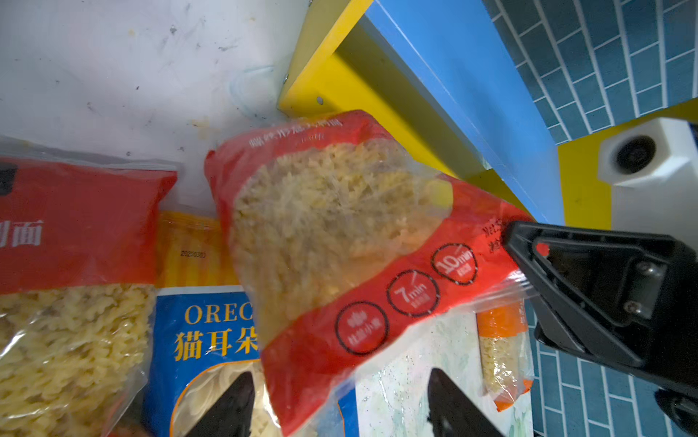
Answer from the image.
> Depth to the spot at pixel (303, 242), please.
Estimated at 0.138 metres.
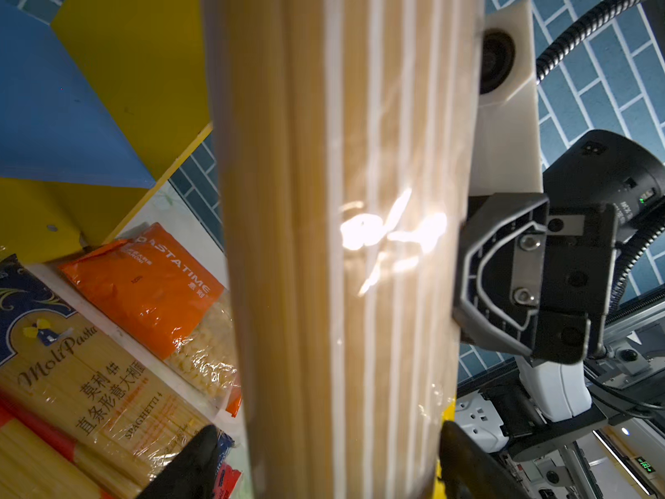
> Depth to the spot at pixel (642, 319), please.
Estimated at 0.567 metres.
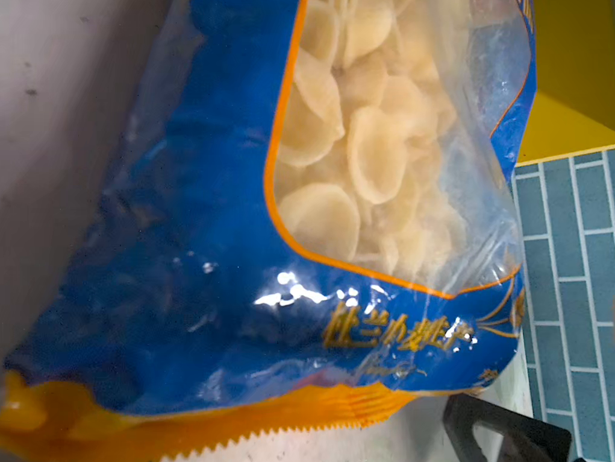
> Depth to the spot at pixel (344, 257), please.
Estimated at 0.086 metres.
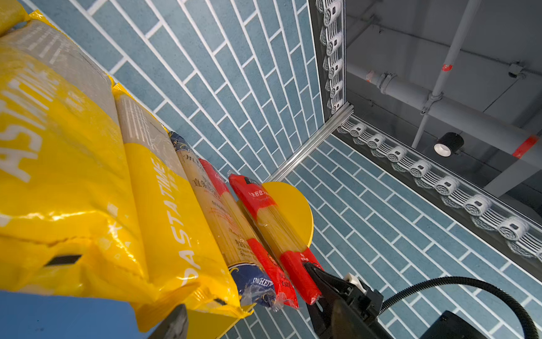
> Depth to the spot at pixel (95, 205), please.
Estimated at 0.076 metres.
